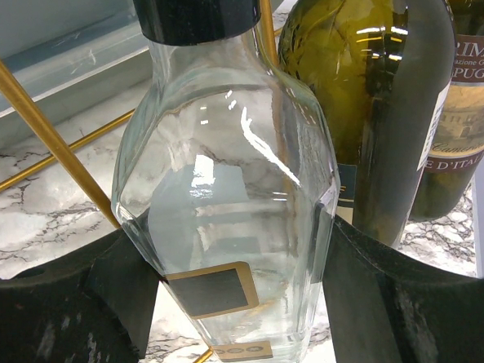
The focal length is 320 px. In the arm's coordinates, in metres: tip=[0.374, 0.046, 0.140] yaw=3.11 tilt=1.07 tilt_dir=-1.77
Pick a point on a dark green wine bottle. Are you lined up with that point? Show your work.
Dark green wine bottle: at (481, 94)
Spot straight below the gripper: (243, 213)
Offset right in the picture: about 0.132 m
Offset up in the picture: about 0.065 m
Picture right, in the arm's axes = (cos(yaw), sin(yaw)) = (cos(3.11), sin(3.11)) = (-1.000, 0.032)
Picture up, in the arm's axes = (-sin(yaw), cos(yaw)) = (-0.032, -1.000)
Move = offset right * picture right + offset up * picture up = 0.132 * (-1.000, 0.032) + 0.065 * (-0.032, -1.000) = (-0.134, -0.061) m
Goal = tip + move = (0.374, 0.046) + (-0.134, -0.061) = (0.240, -0.015) m
Distance to move = sqrt((-0.134)^2 + (-0.061)^2) = 0.147 m
Lined up (within 0.02 m)? 0.147 >= 0.02, so no
